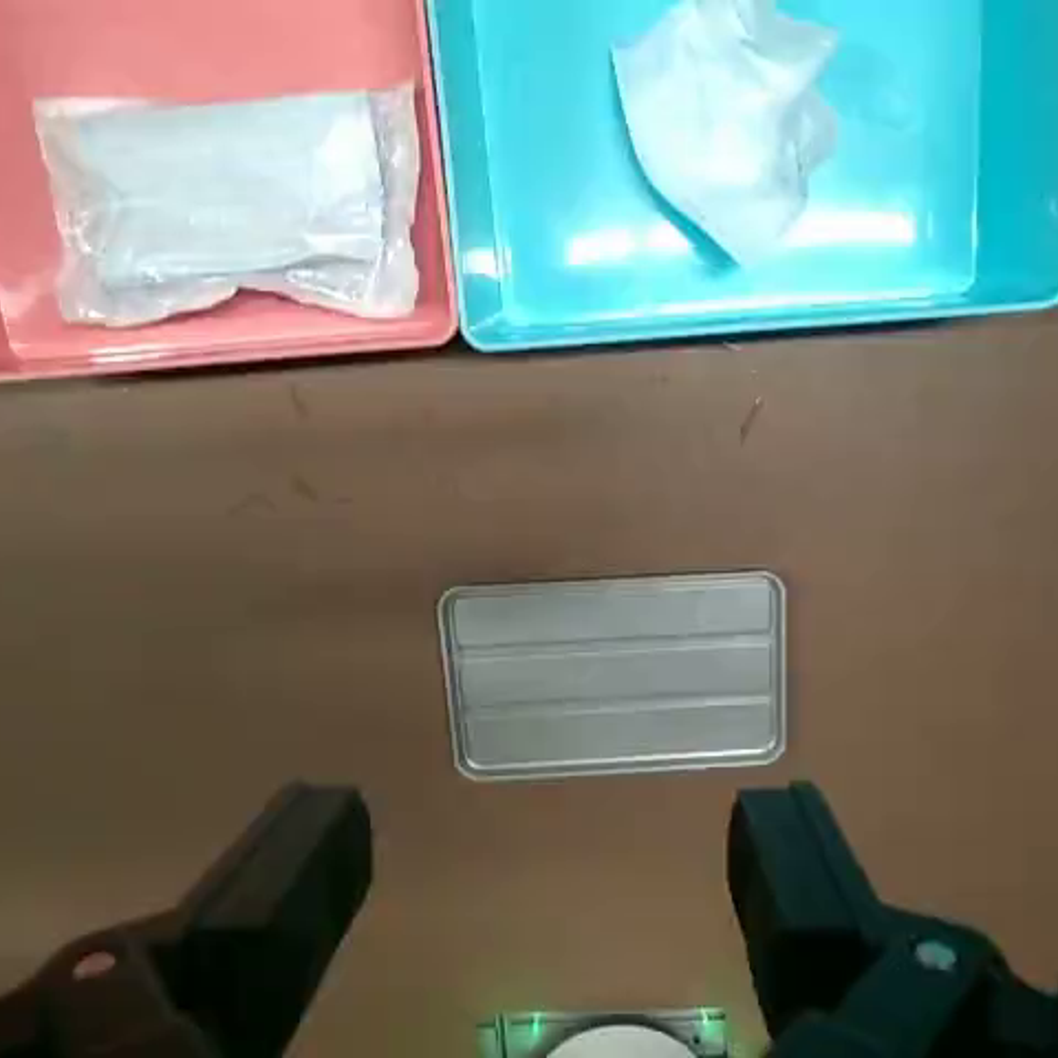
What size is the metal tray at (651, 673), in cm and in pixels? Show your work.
Real size ≈ 23.6 cm
Opposite edges: (449, 685), (784, 667)
Size in pixels = √((784 − 449)² + (685 − 667)²) = 335 px
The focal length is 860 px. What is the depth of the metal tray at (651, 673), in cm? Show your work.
Depth = focal length × real size ÷ size in pixels = 860 × 23.6 ÷ 335 = 60.6 cm
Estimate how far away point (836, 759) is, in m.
0.617
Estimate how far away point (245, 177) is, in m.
0.497
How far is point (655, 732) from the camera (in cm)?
61.1
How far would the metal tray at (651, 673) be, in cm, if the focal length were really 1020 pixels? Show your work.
Depth = focal length × real size ÷ size in pixels = 1020 × 23.6 ÷ 335 = 71.9 cm
